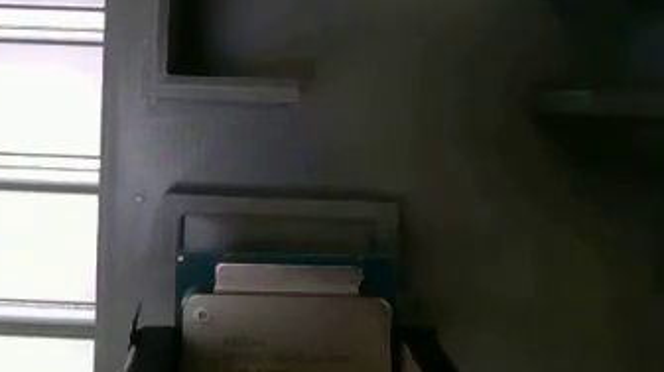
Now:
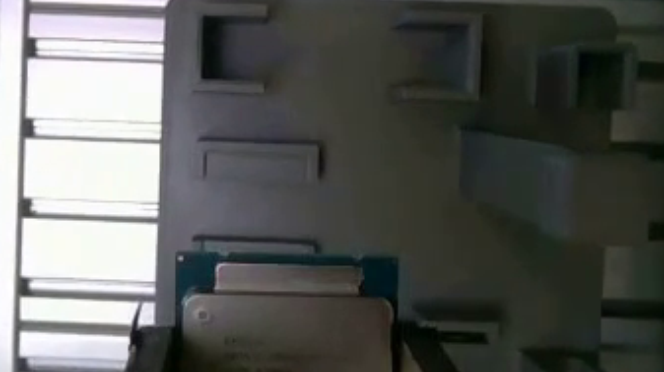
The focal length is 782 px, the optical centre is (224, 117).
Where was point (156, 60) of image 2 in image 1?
[90, 40]
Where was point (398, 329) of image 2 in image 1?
on the gripper
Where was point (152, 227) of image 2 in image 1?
[85, 344]
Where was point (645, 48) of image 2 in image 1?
out of view
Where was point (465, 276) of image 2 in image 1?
out of view
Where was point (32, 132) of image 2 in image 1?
out of view
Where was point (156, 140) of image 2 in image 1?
[91, 188]
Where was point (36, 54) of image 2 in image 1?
out of view
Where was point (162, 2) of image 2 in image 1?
out of view
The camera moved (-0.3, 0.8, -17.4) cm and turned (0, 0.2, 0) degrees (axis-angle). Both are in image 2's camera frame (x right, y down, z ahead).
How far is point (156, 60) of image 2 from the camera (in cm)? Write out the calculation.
Match in image 1: (90, 40)
Lens distortion: small
With the camera's turn undone = (90, 40) rotated by (0, -0.2, 0) degrees = (87, 40)
Disparity in x = 87 − 156 = -69 px
Pixels from centre = 87 − 224 = -137 px
Depth = (focal length × move right − pixels from centre × move ahead) ÷ disparity = (782 × (-0.3) − (-137) × (-17.4)) ÷ (-69) = (-234.6 − 2383.8) ÷ (-69) = -2618.4 ÷ (-69) = 37.9 cm
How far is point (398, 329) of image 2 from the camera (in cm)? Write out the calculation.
Match in image 1: it moves with the camera, so can't triangulate
Depth ≈ 16.0 cm
